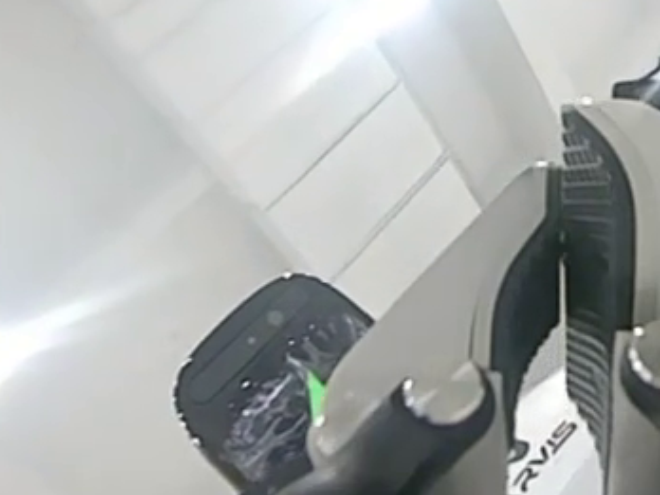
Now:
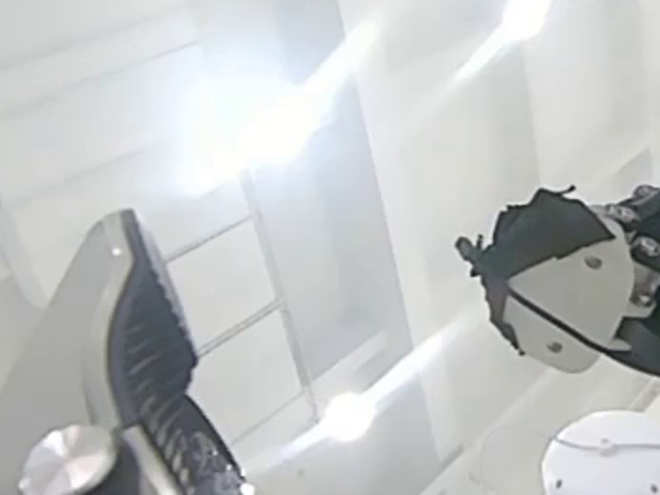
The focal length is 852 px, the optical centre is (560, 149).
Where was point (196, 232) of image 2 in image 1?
[353, 110]
